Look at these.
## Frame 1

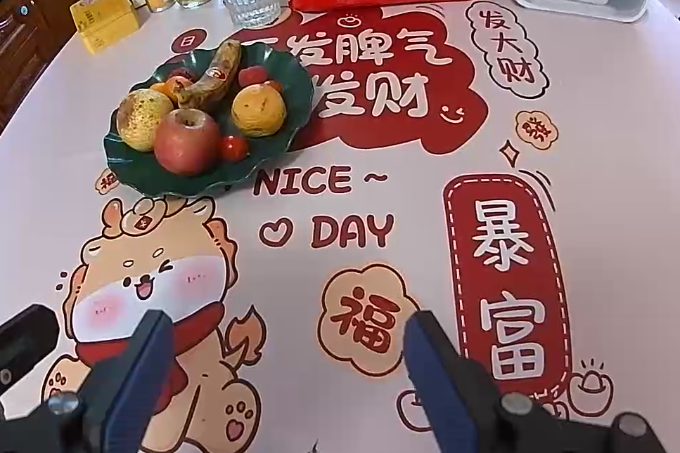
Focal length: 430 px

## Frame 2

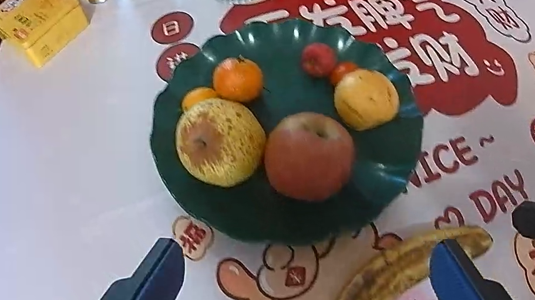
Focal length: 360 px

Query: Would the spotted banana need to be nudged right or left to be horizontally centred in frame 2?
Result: left
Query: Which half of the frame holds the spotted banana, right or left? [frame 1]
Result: left
